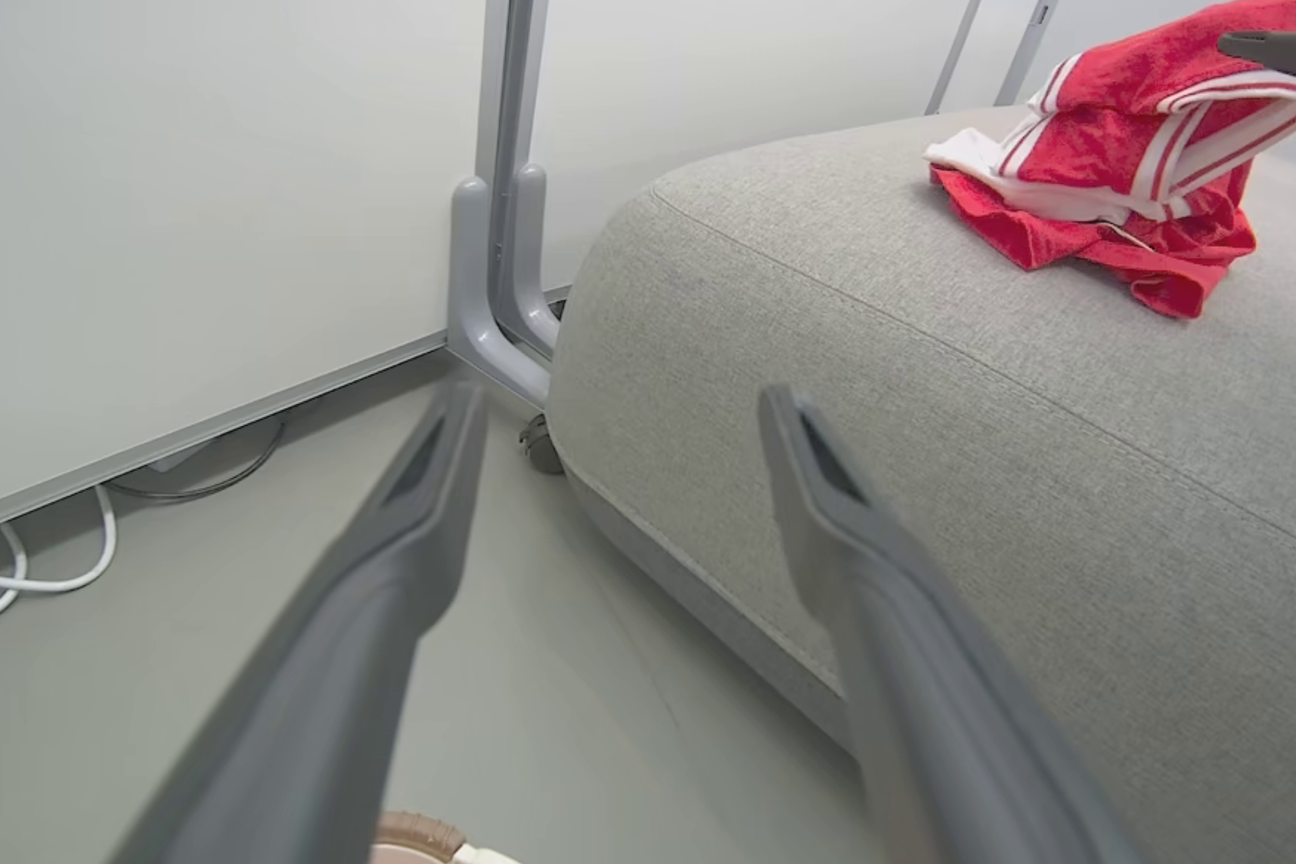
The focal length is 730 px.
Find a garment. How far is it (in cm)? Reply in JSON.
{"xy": [1112, 180], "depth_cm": 37.9}
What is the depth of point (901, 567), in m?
0.067
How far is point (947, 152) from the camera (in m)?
0.455
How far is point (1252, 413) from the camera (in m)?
0.318
